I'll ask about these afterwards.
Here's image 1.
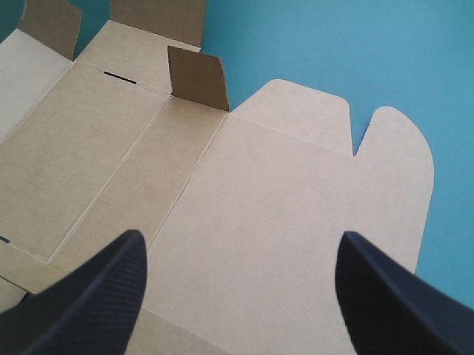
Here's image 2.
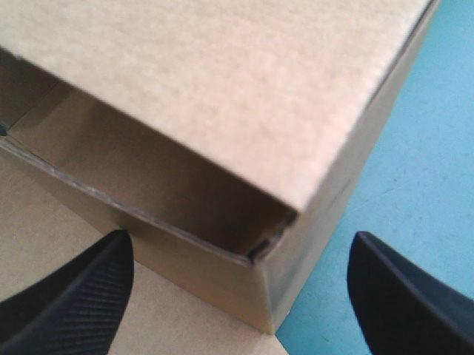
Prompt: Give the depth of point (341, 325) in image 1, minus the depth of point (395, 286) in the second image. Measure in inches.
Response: 11.5 inches

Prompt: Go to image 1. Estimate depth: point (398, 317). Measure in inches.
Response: ~3.2 inches

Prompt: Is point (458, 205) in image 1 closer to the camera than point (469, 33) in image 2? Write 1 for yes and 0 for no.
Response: 0

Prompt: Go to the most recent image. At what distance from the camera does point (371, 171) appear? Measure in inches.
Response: ~10.9 inches

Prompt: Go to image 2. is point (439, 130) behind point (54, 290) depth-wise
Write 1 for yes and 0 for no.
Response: 1

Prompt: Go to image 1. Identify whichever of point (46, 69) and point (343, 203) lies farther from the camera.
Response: point (46, 69)

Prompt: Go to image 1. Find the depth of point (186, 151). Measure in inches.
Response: ~19.6 inches

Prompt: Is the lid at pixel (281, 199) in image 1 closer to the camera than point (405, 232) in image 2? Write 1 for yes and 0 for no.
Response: 0

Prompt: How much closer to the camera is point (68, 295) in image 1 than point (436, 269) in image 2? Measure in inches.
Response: 6.5 inches

